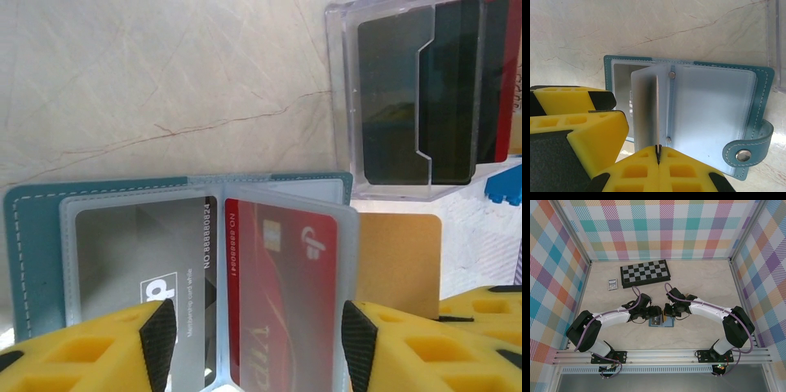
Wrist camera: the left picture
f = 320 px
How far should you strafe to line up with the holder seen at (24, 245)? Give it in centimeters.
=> 7.0 cm left
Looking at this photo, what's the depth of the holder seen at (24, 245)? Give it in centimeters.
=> Approx. 9.4 cm
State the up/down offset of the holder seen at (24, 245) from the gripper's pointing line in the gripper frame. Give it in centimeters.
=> 1.8 cm up
